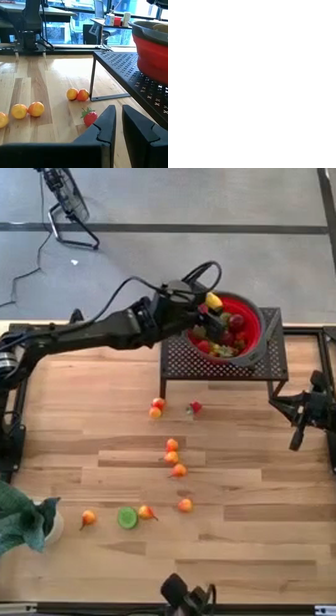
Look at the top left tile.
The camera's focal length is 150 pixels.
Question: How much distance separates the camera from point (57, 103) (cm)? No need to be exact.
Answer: 40

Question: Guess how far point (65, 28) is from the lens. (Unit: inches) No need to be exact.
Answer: 140

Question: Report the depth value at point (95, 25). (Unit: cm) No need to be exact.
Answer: 318

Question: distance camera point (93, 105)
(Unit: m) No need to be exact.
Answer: 0.40

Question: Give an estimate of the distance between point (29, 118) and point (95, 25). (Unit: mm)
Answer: 3139

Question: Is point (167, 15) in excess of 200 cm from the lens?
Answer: Yes.

